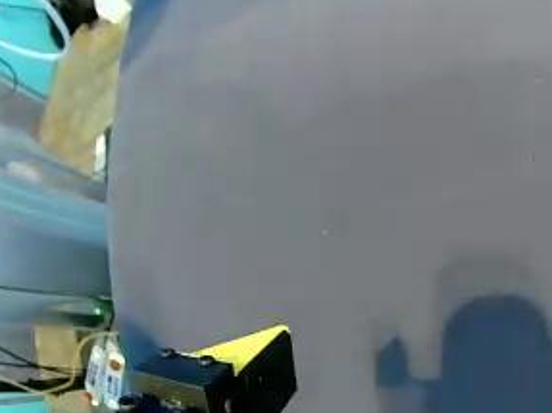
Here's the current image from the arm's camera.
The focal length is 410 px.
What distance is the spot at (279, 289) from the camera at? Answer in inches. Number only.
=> 11.3
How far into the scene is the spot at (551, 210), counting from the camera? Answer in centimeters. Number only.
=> 20.5
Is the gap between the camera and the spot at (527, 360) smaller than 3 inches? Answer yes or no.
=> no
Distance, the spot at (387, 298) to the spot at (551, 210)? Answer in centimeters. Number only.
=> 11.9
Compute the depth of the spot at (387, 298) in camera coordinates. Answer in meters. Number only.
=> 0.248
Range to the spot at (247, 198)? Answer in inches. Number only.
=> 12.4
